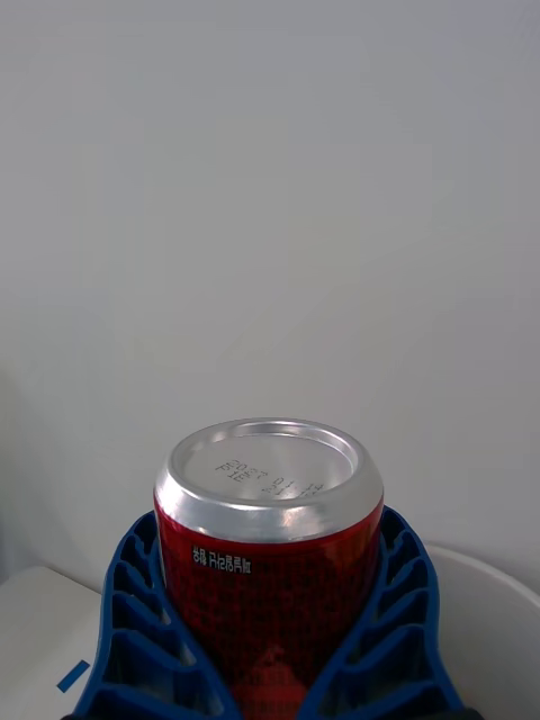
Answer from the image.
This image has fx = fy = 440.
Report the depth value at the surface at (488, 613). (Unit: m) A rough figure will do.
0.27 m

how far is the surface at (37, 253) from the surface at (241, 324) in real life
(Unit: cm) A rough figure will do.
24 cm

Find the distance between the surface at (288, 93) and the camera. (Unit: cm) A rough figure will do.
24 cm

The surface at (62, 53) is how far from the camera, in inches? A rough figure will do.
13 in

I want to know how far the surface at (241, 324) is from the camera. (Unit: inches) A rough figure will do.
13 in

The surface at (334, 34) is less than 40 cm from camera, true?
yes

